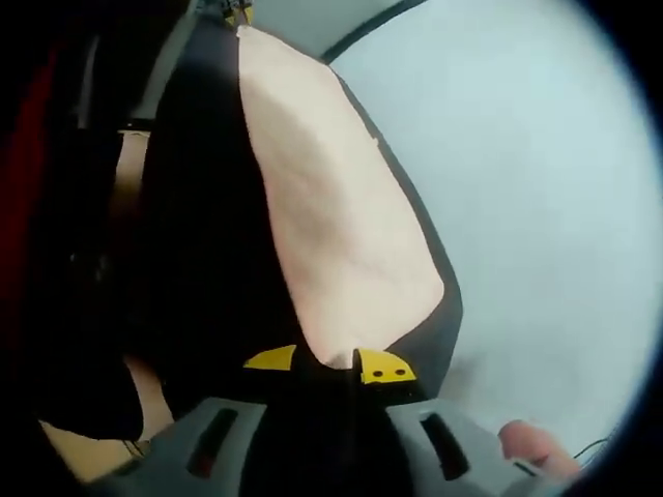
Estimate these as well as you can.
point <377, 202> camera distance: 0.296 m
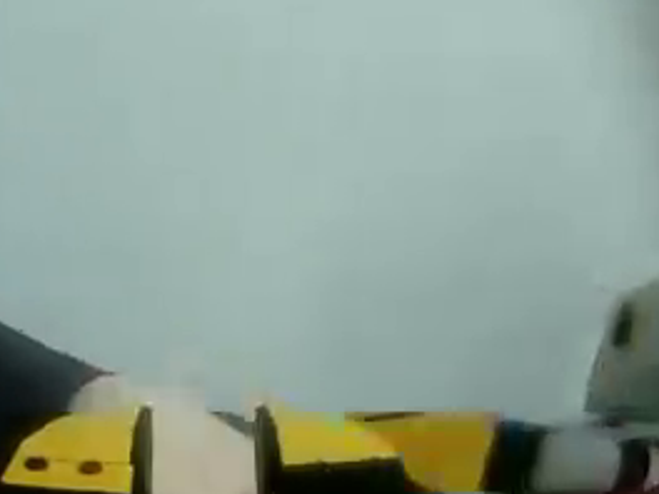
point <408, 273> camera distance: 0.778 m
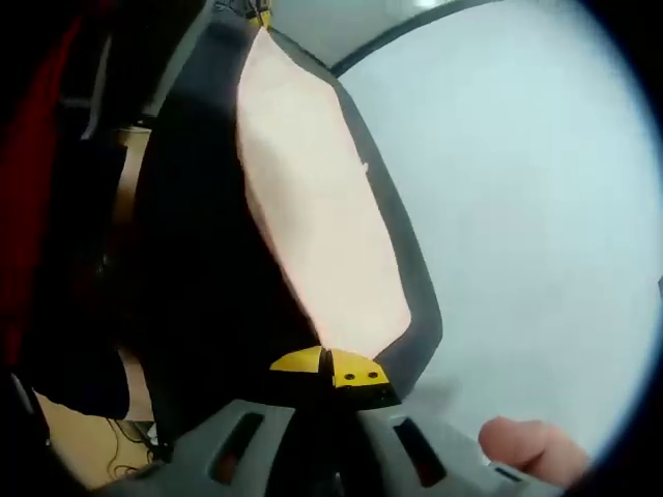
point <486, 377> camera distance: 0.488 m
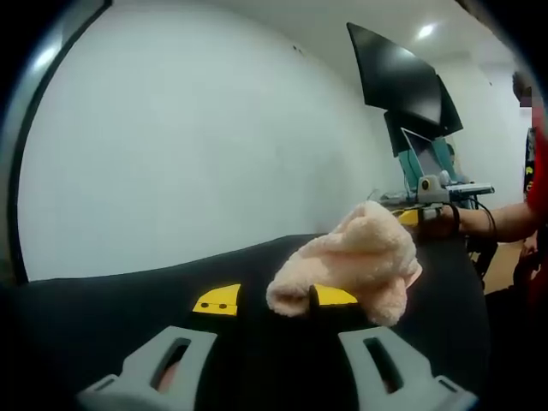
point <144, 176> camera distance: 0.473 m
